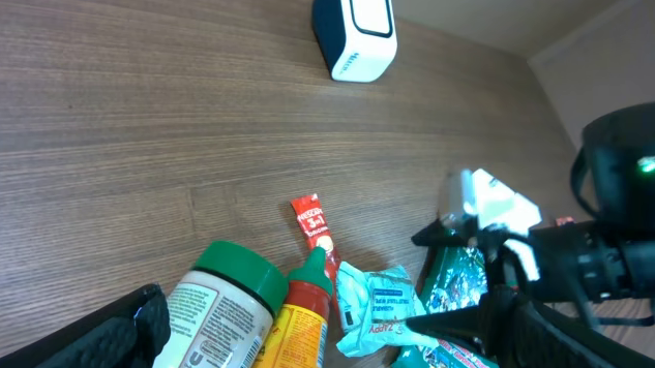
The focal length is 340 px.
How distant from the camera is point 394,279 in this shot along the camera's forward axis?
30.5cm

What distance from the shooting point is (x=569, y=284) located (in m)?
0.230

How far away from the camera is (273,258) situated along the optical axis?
292 millimetres

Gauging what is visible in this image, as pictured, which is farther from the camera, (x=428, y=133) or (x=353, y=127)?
(x=428, y=133)

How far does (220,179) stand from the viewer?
293 millimetres

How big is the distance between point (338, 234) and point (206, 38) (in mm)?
242

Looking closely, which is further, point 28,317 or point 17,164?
point 17,164

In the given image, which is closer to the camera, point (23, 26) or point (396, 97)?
point (23, 26)

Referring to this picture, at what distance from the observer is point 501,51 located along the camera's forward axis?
2.685 ft

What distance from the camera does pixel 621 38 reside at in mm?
765

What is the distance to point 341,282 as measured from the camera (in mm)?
298

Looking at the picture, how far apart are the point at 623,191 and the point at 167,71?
1.173ft

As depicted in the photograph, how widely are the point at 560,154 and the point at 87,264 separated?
89.7cm

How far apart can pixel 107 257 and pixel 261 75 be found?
0.231m

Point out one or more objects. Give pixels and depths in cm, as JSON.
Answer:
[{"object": "white scanner", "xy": [354, 33], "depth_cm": 38.2}, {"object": "green lid", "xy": [243, 272], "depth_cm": 20.6}]

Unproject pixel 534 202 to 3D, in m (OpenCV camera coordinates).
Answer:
(0.377, 0.033, 0.605)

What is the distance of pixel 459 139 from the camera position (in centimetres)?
54.4

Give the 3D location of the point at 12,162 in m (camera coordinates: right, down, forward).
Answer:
(-0.207, -0.014, 0.218)
